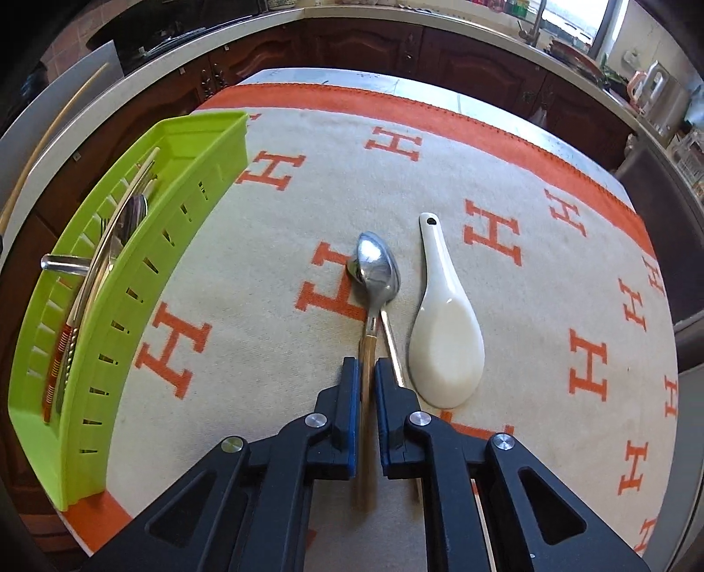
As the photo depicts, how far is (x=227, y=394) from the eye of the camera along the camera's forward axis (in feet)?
0.396

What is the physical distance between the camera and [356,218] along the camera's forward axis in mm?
170

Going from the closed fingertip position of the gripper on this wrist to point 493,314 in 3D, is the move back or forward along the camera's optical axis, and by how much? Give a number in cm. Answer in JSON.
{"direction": "forward", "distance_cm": 1.9}

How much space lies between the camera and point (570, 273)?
0.167 m

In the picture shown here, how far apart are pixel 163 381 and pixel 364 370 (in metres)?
0.117

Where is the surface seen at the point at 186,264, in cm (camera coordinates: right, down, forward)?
(-11.8, -2.5, 15.0)

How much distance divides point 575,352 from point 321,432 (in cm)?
17.1

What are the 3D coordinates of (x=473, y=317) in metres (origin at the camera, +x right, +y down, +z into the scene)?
(0.055, 0.008, 0.128)

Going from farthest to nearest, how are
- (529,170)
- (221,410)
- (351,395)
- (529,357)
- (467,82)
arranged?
(467,82), (529,170), (529,357), (221,410), (351,395)

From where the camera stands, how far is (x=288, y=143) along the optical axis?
20.4cm

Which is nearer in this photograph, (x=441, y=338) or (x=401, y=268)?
(x=441, y=338)

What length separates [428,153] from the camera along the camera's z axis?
0.208 m

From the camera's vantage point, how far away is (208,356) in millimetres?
128

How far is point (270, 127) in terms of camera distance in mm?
217

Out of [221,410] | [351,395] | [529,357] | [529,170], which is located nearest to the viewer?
[351,395]

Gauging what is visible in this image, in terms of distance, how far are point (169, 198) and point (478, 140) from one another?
0.930 ft

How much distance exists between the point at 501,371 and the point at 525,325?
3.6 centimetres

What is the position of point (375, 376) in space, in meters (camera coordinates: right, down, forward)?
(0.005, 0.032, 0.114)

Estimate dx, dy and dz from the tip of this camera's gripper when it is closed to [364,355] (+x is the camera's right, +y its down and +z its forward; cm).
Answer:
(-0.1, -1.1, 0.1)

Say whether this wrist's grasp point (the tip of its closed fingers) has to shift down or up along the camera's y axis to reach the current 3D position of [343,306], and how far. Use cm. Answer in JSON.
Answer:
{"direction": "up", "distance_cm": 3.4}

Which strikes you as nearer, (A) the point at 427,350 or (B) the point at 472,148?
(A) the point at 427,350

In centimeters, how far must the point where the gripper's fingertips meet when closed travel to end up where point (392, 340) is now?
2.3

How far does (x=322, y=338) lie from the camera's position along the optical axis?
0.137m

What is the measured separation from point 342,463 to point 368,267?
0.322ft

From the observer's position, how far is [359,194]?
0.179 metres

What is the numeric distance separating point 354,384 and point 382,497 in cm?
6.4

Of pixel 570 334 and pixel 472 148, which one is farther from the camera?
pixel 472 148
